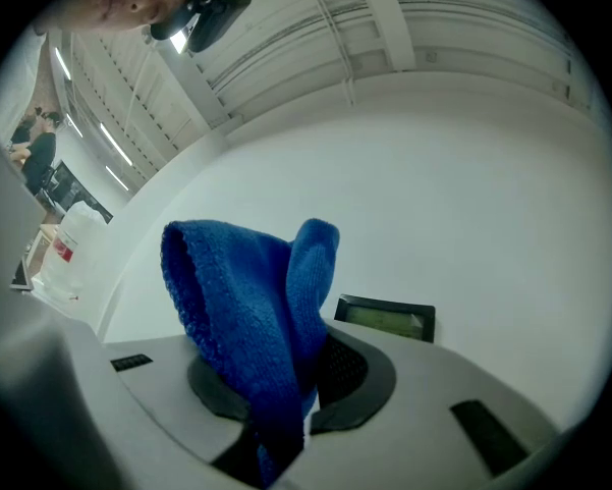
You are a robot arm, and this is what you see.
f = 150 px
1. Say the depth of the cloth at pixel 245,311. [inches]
2.3 inches
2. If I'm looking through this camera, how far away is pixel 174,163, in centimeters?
102.5 centimeters
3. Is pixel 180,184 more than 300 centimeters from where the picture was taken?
no
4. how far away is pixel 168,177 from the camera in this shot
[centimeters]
103.1 centimeters
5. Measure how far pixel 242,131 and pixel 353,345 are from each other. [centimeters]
167.9 centimeters
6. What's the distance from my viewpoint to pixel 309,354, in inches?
2.9 inches
